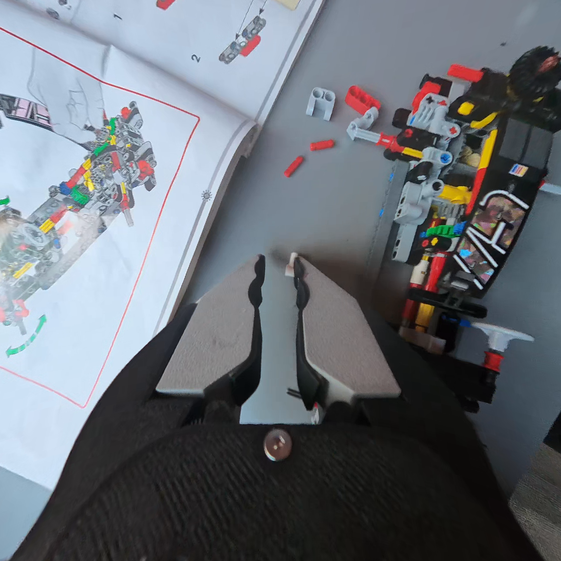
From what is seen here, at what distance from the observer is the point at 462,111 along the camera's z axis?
0.387ft

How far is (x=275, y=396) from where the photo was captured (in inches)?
6.38

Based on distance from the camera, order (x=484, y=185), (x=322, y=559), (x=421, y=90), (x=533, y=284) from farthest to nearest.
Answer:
(x=533, y=284) > (x=421, y=90) > (x=484, y=185) > (x=322, y=559)

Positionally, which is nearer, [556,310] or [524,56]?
[524,56]

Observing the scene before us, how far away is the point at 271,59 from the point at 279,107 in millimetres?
28

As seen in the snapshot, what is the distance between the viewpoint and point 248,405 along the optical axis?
16.2cm

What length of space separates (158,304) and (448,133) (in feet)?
0.64

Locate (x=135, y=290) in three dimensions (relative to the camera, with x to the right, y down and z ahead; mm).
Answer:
(-88, 6, 142)

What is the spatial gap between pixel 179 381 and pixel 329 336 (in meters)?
0.05

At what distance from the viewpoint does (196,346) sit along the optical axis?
77 millimetres

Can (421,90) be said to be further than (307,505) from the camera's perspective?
Yes

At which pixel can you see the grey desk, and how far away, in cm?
(333, 212), 16.1 cm

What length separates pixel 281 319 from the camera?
0.530 feet

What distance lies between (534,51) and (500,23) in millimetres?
98

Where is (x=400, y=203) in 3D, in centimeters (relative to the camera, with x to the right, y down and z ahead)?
(7.6, -4.9, 14.9)

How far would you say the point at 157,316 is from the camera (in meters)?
0.14

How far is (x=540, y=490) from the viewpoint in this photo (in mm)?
919

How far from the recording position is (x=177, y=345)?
77 millimetres
